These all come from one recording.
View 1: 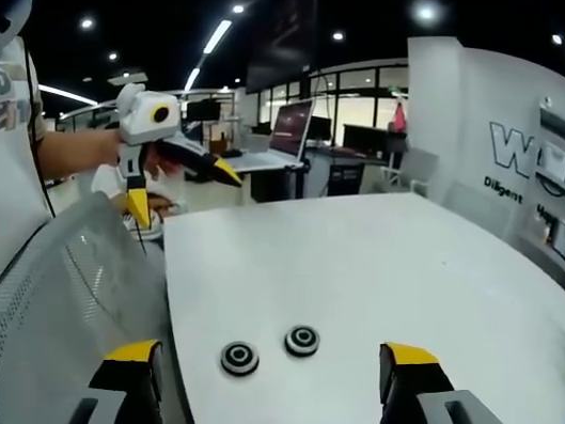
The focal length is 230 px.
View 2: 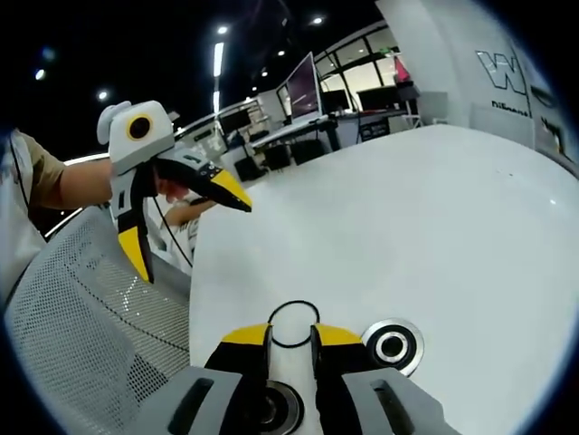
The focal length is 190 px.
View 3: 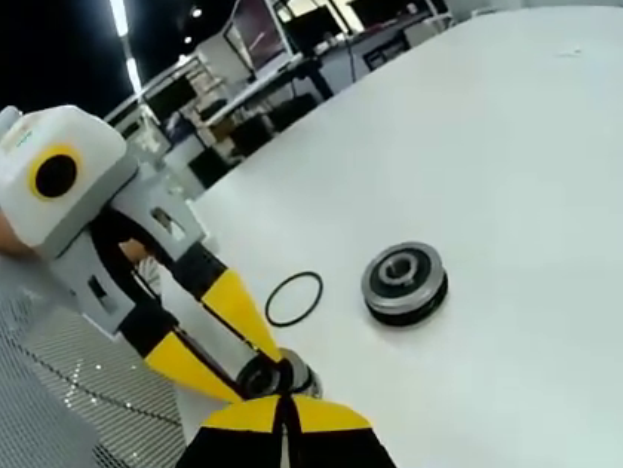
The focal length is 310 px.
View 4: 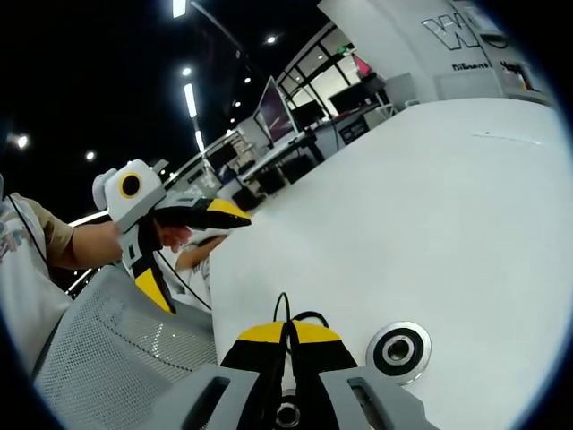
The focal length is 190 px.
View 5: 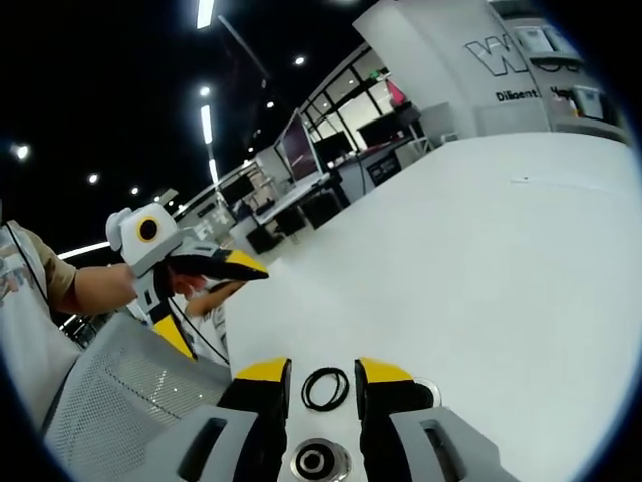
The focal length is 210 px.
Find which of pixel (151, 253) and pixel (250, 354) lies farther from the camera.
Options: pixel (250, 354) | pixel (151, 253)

pixel (250, 354)

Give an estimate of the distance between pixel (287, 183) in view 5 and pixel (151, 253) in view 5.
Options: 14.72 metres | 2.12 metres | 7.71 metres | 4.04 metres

4.04 metres

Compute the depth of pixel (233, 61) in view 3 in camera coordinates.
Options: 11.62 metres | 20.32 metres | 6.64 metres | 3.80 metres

3.80 metres

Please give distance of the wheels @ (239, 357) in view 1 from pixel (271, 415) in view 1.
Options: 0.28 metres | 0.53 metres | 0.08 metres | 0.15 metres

0.08 metres

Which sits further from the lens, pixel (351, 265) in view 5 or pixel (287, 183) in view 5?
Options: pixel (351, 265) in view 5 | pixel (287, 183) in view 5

pixel (287, 183) in view 5

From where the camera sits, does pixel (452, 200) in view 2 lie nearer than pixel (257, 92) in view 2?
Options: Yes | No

Yes

